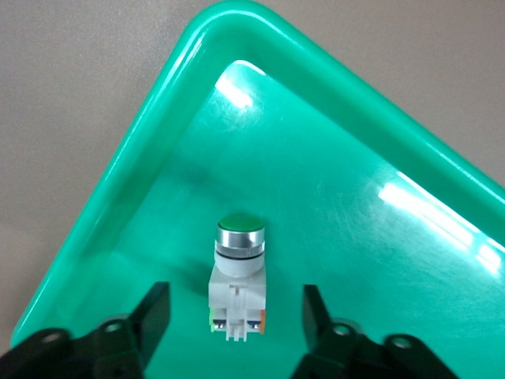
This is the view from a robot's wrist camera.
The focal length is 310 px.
(1) What's the left-right separation from the fingertips to the green tray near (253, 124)? [cm]
Solution: Something like 1.0 cm right.
(2) Is the gap between the fingertips and the green-capped whitish button smaller than 2 cm?
Solution: No
(3) Forward distance along the approach axis, fingertips to the green tray? [cm]
Solution: Looks like 1.8 cm.
